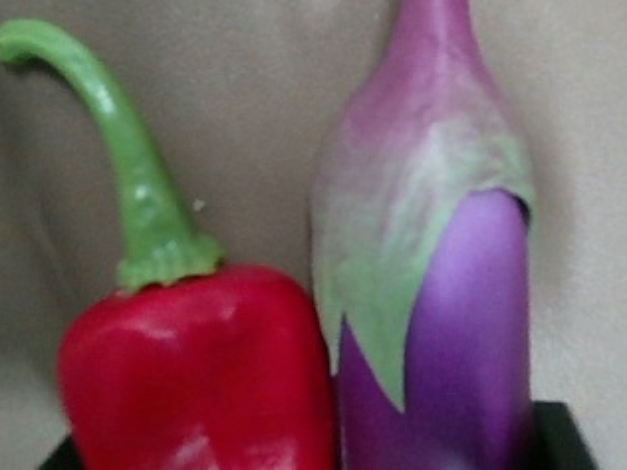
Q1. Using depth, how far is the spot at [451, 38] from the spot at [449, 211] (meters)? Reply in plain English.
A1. Roughly 0.029 m in a straight line.

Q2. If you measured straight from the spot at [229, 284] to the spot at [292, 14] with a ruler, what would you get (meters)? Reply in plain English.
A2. 0.048 m

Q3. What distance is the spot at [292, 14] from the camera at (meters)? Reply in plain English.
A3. The depth is 0.133 m.

